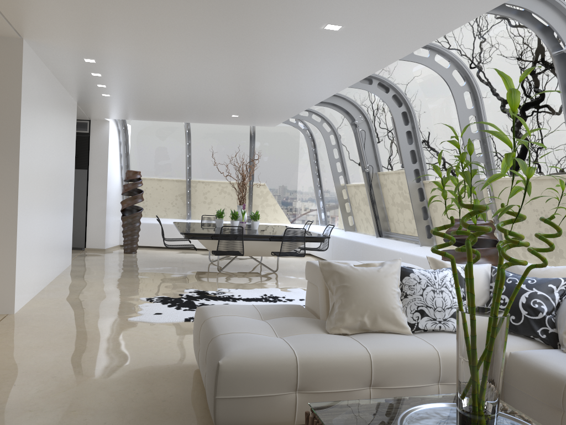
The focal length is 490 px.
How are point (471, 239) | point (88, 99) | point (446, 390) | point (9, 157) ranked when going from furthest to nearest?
point (88, 99), point (9, 157), point (446, 390), point (471, 239)

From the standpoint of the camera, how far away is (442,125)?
6799mm

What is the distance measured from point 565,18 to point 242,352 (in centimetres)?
399

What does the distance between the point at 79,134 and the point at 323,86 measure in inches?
260

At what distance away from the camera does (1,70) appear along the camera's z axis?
5.09 metres

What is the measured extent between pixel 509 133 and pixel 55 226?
6.30 metres

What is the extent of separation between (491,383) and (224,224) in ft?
28.8

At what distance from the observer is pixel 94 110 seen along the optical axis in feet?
31.5

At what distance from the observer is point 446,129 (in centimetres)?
674

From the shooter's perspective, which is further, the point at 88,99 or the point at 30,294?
the point at 88,99

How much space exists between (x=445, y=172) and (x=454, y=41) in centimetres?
205

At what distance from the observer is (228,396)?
2666mm

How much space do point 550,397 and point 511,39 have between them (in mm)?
3677

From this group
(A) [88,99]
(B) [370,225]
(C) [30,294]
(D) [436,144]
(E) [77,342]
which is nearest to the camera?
(E) [77,342]

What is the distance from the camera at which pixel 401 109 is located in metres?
7.40

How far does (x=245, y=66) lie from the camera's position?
5.79 m

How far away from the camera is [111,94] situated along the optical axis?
7.91 metres

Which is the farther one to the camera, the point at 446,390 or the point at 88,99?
the point at 88,99

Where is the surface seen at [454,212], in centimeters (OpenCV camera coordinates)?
(242, 0, 694)

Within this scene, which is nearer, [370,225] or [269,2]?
[269,2]

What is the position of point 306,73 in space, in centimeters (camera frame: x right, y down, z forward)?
(29, -170, 602)

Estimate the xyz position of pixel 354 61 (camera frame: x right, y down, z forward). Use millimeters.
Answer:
(788, -1659, 5399)

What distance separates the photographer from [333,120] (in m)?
10.1
